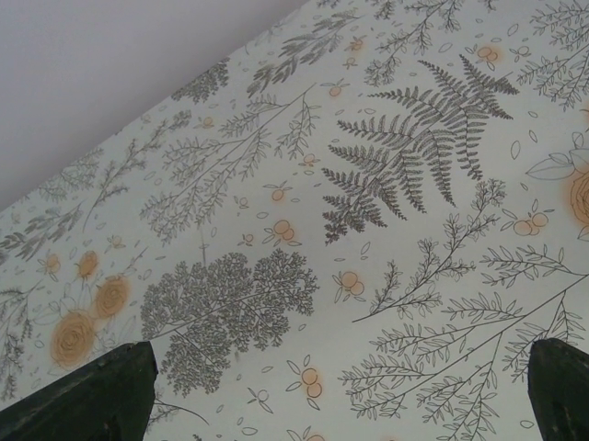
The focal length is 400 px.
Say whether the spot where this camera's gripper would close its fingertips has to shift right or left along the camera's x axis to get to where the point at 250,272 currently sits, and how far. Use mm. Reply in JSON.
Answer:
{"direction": "left", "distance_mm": 39}

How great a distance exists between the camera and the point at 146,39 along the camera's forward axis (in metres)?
0.322

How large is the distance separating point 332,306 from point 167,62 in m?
0.249

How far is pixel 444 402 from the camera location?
7.97 inches

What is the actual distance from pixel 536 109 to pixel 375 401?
7.83 inches

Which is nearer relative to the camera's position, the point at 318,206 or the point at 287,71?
the point at 318,206

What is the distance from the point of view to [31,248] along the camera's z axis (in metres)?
0.353

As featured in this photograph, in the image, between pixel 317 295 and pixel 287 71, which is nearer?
pixel 317 295

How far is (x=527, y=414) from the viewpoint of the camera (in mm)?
187

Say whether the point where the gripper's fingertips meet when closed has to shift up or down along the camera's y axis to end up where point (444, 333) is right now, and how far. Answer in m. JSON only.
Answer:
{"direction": "down", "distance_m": 0.028}

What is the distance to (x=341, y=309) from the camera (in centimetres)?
23.8

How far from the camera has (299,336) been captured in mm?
243

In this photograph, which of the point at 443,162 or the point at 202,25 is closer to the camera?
the point at 443,162

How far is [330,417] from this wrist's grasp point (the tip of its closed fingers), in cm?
14.8

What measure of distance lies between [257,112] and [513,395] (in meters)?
0.251

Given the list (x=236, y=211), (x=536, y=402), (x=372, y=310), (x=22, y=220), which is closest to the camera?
(x=536, y=402)

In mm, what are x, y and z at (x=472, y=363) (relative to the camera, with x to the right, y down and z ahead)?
(95, 76, 203)

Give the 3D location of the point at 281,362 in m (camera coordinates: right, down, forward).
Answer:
(-0.007, 0.086, 0.242)

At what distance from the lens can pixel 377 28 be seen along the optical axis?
0.967 feet

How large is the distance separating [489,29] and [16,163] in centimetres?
39.3

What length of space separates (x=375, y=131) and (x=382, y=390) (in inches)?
6.43

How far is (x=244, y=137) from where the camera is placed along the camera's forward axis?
308 millimetres

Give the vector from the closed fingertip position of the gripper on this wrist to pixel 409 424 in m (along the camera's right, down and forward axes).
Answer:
(0.050, 0.074, 0.111)

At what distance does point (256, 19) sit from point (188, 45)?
6.1cm

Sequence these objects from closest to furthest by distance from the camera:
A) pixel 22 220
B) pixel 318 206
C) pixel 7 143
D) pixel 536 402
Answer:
pixel 536 402, pixel 318 206, pixel 7 143, pixel 22 220

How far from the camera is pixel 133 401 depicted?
0.090 metres

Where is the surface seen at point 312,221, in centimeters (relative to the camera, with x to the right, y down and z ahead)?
(1.3, 0.1, 26.4)
